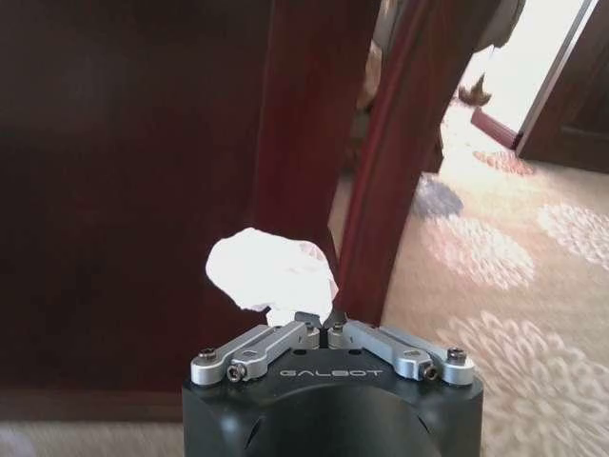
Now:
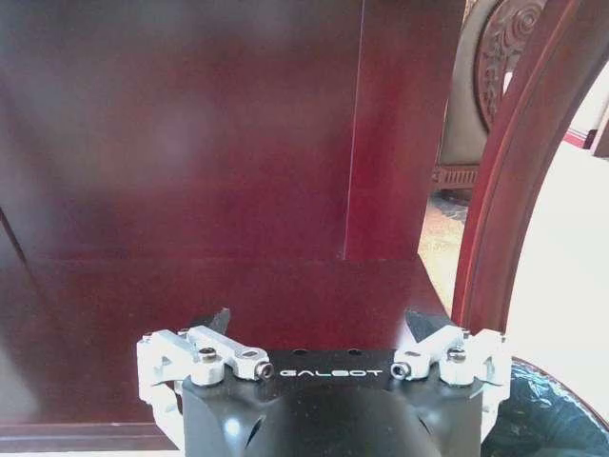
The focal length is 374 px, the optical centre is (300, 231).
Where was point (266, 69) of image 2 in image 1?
out of view
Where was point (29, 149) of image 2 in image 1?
out of view
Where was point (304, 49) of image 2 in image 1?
out of view
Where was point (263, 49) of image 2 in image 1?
out of view
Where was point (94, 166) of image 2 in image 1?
out of view
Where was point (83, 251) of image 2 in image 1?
out of view
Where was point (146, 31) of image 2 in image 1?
out of view
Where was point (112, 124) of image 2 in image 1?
out of view
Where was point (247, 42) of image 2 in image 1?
out of view
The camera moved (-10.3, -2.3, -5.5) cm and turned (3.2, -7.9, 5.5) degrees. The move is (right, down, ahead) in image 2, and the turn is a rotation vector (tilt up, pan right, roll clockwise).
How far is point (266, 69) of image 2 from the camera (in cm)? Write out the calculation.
Match in image 1: out of view, so can't triangulate
Estimated depth: about 48.0 cm
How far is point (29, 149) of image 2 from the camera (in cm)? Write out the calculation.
Match in image 1: out of view, so can't triangulate
Estimated depth: about 51.7 cm
